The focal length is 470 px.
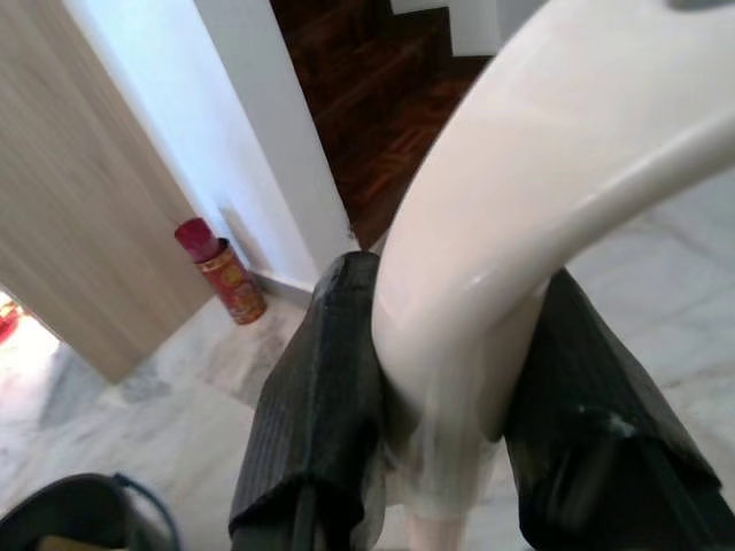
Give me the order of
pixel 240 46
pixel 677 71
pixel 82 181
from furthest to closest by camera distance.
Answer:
pixel 82 181 → pixel 240 46 → pixel 677 71

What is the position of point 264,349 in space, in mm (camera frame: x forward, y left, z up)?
(1129, 258, -208)

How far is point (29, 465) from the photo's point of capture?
1056mm

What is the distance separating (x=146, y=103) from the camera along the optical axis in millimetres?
986

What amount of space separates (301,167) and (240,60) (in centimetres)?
22.4

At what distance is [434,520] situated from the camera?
0.314ft

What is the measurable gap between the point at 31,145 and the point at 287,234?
1.762 ft

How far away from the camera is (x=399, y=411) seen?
67 mm

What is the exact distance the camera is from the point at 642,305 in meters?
0.922

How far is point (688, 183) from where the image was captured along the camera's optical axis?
0.063 metres

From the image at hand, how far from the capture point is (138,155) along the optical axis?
1089 millimetres

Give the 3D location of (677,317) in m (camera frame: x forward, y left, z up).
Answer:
(0.887, -0.594, -0.103)

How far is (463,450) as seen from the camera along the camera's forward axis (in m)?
0.073

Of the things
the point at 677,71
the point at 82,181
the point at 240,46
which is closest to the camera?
the point at 677,71

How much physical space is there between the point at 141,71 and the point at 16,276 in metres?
0.497

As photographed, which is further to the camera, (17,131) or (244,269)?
(244,269)

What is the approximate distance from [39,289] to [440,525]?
1.153 m

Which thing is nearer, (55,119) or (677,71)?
(677,71)

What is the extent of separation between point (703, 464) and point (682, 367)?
94.0cm

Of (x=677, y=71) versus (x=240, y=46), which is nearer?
(x=677, y=71)

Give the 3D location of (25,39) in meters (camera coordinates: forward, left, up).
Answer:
(0.882, 0.658, 0.429)

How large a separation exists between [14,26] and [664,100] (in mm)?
1151

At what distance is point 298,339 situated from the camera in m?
0.066
